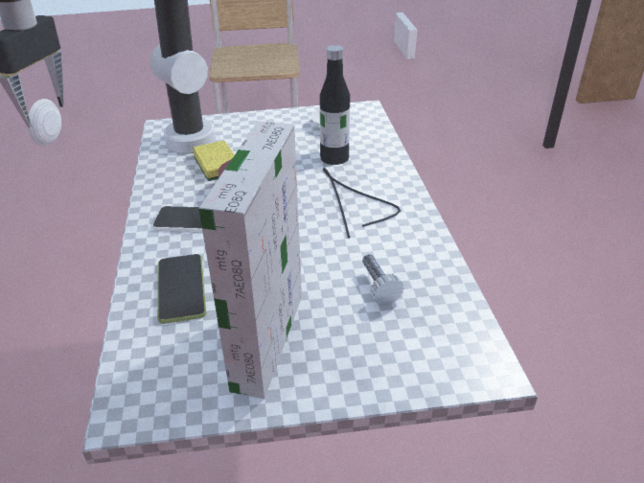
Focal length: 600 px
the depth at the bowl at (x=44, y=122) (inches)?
41.8 in
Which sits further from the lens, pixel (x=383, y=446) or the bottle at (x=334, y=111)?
pixel (x=383, y=446)
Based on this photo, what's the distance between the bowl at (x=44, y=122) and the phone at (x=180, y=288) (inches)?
17.0 in
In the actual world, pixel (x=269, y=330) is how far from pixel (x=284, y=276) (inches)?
3.0 in
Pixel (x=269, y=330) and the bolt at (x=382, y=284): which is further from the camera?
the bolt at (x=382, y=284)
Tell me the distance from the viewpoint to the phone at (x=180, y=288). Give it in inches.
36.1 in
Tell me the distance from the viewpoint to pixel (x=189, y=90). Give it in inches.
47.1 in
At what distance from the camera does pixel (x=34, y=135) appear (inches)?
41.7 in
